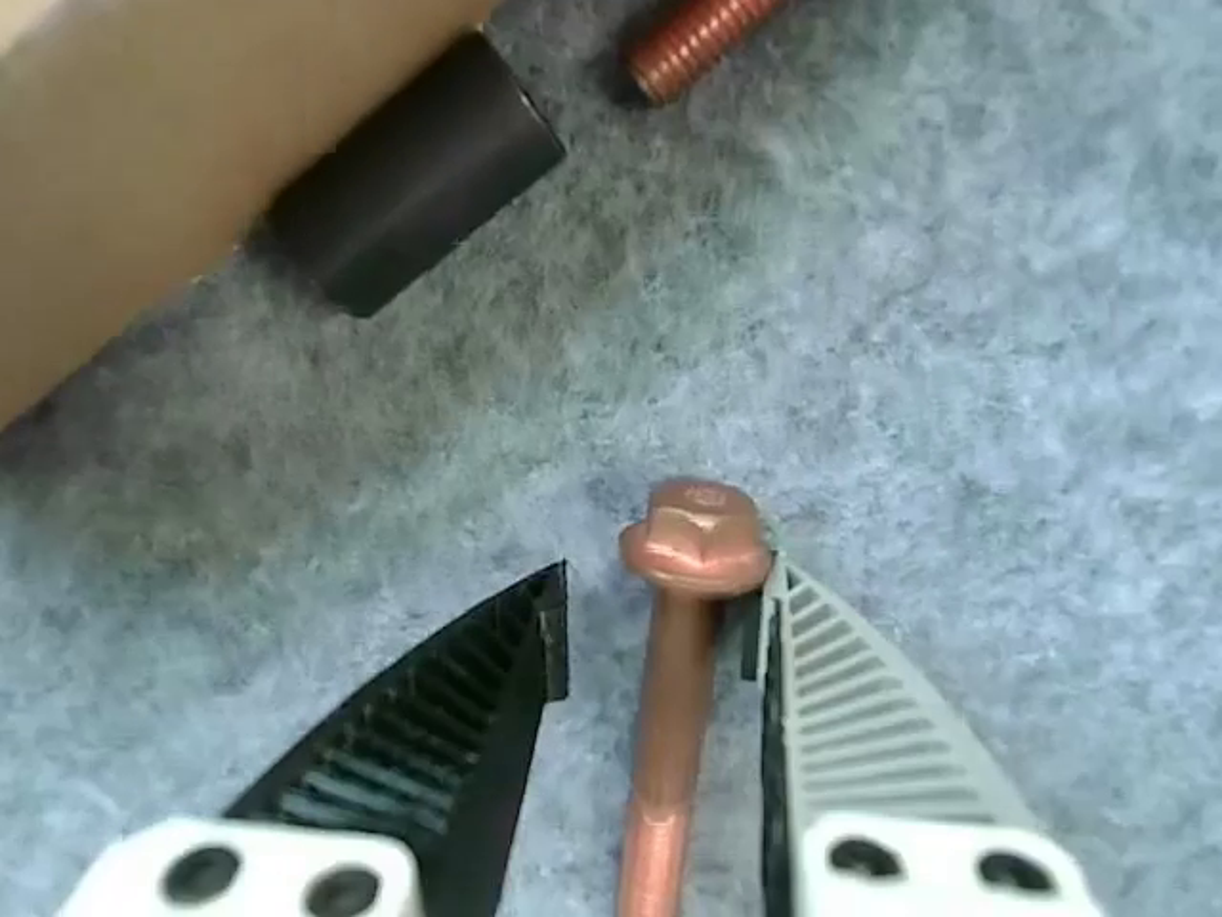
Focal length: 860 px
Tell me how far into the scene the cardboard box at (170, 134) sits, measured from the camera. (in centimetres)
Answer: 7.8 cm
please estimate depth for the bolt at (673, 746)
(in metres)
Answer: 0.124 m
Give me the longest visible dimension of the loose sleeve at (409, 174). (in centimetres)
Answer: 3.4 cm
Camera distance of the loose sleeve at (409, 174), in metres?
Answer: 0.100 m
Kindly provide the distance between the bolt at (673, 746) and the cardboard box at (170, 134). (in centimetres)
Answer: 9.7 cm
